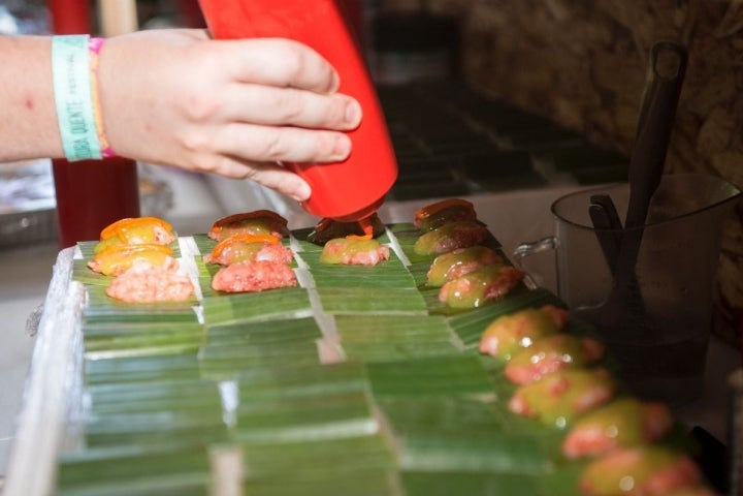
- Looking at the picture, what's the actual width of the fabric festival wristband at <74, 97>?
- 1.8 cm
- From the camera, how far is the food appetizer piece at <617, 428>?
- 67.4 cm or so.
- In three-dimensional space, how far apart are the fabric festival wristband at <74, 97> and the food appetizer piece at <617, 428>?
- Straight line: 30.8 cm.
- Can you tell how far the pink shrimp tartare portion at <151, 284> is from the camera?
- About 82.2 cm.
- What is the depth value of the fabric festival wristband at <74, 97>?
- Close to 78.1 cm.
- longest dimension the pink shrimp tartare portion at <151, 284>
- That's around 4.3 cm.
